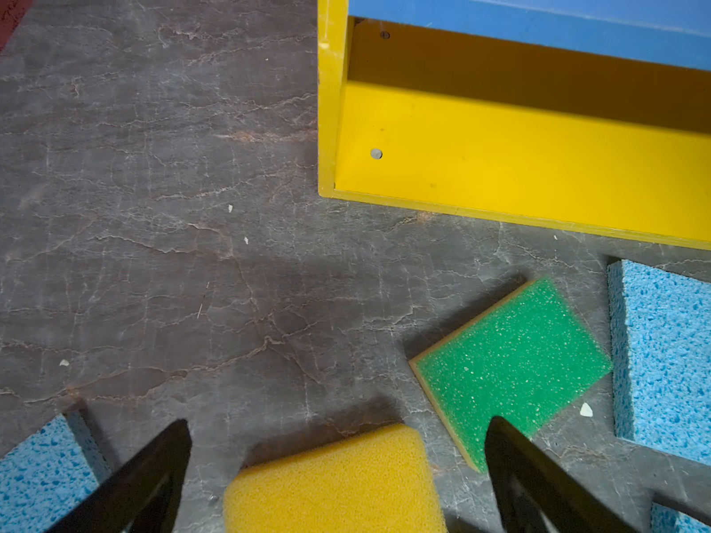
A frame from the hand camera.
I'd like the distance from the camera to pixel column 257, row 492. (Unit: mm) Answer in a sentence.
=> Pixel column 257, row 492 sits 156 mm from the camera.
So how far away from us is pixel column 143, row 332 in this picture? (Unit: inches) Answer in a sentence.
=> The camera is separated from pixel column 143, row 332 by 7.7 in.
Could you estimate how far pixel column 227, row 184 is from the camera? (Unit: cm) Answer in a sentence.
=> Pixel column 227, row 184 lies at roughly 23.6 cm from the camera.
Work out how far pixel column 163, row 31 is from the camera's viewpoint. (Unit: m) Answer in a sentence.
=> The camera is separated from pixel column 163, row 31 by 0.277 m.
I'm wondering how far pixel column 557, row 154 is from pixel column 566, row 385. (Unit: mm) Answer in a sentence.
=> The 3D distance between pixel column 566, row 385 and pixel column 557, row 154 comes to 177 mm.
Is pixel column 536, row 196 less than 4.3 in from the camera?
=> No.
